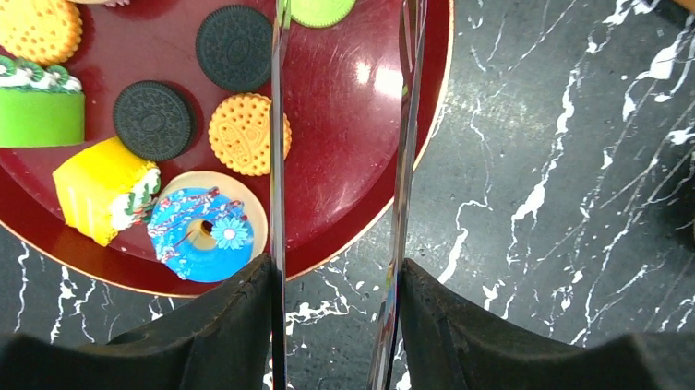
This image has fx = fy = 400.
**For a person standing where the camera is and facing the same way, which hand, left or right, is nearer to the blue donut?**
left

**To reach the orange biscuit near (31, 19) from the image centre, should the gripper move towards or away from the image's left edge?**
towards

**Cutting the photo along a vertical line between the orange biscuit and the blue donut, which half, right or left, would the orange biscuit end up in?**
left

